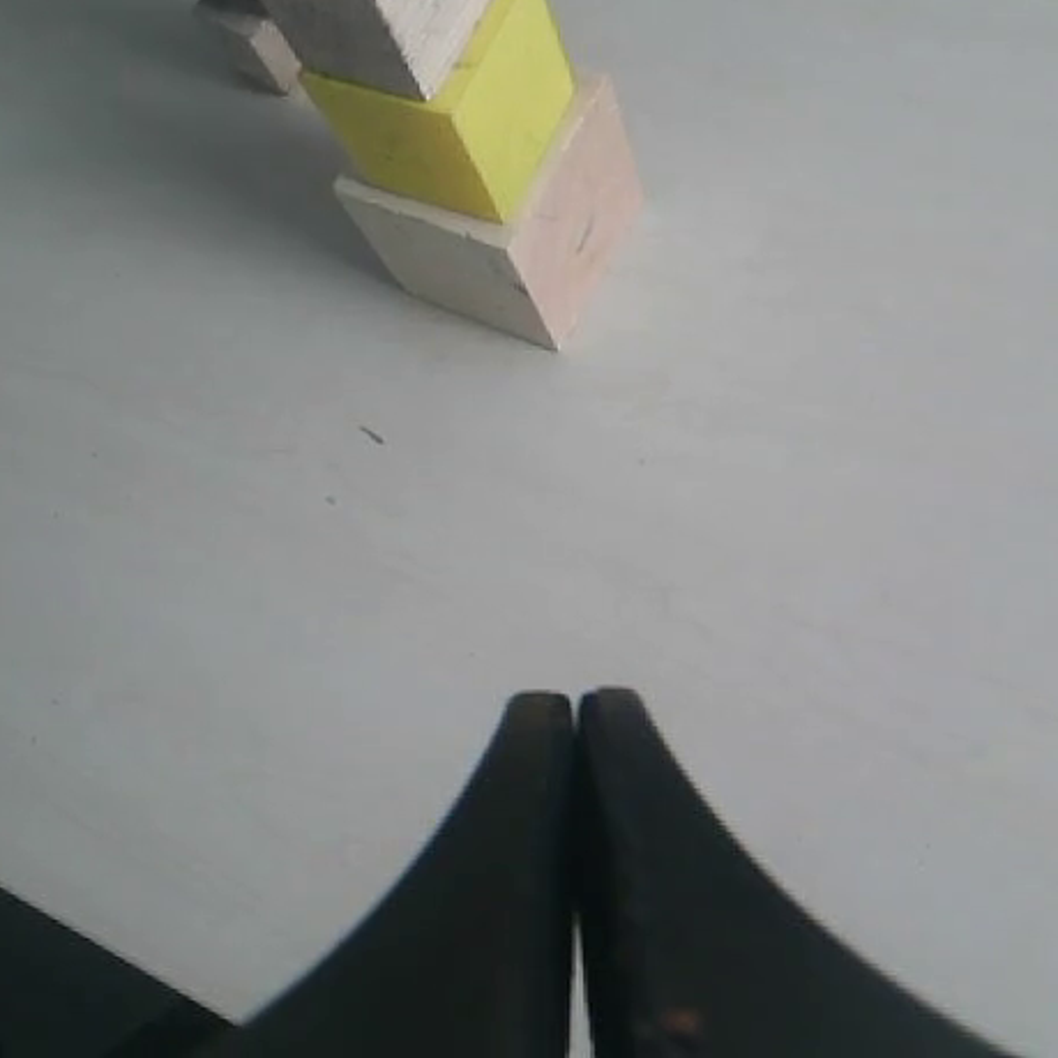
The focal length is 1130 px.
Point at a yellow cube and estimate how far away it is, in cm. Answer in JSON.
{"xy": [464, 148], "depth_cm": 36.2}
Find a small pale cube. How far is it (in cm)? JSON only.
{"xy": [259, 54], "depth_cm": 53.2}
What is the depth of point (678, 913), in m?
0.076
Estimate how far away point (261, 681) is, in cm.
44.4
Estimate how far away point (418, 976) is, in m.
0.069
